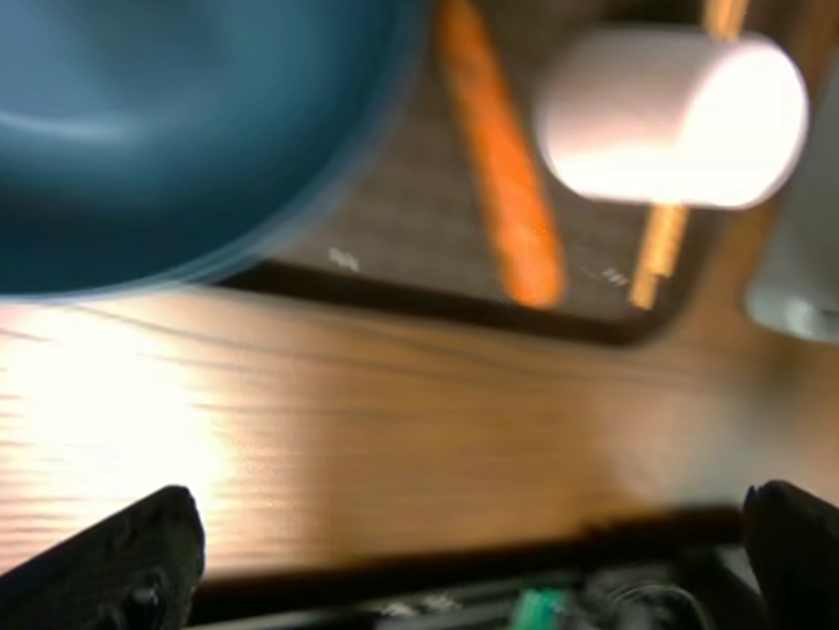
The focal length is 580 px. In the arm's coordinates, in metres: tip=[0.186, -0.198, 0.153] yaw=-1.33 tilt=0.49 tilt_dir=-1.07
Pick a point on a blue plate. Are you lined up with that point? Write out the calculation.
Blue plate: at (133, 120)
Going straight down, the gripper lands at: (283, 272)
Offset right in the image ~ -0.044 m
Offset up in the image ~ 0.058 m
Image right, in the arm's axes = (cos(yaw), sin(yaw)) = (cos(-1.33), sin(-1.33)) = (0.238, -0.971)
Image up, in the arm's axes = (-sin(yaw), cos(yaw)) = (0.971, 0.238)
Move = offset right * image right + offset up * image up = -0.044 * (0.238, -0.971) + 0.058 * (0.971, 0.238) = (0.046, 0.057) m
New position = tip + move = (0.186, -0.198) + (0.046, 0.057) = (0.232, -0.141) m
Length of the move = sqrt(0.046**2 + 0.057**2) = 0.073 m
Lined up (within 0.02 m)? 0.073 >= 0.02, so no
